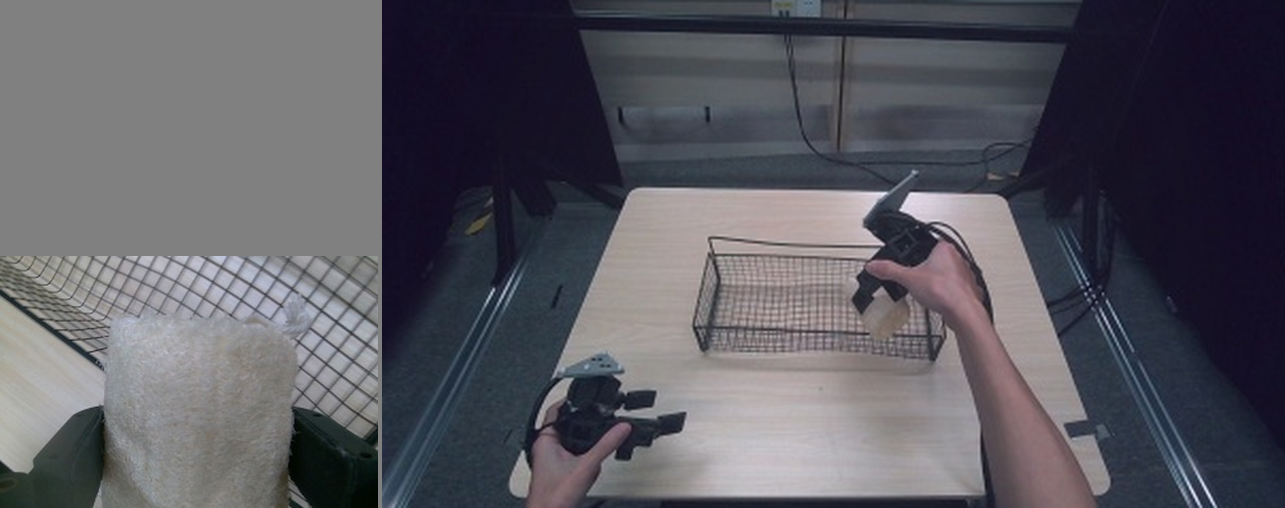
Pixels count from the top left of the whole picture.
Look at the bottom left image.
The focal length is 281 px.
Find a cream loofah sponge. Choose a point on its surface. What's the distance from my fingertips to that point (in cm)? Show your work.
Where the fingertips would meet: pixel (191, 423), depth: about 11.2 cm
Cream loofah sponge: pixel (196, 440), depth: about 7.6 cm
Ahead = object depth - fingertip depth = 7.6 - 11.2 = -3.6 cm
Right of the fingertips: about -0.2 cm
Down from the fingertips: about 0.2 cm
Distance = sqrt(ahead^2 + right^2 + down^2) = sqrt((-3.6)^2 + (-0.2)^2 + 0.2^2) = 3.6 cm
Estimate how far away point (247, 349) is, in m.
0.073
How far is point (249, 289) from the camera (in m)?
0.204
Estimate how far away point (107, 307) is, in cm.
24.3
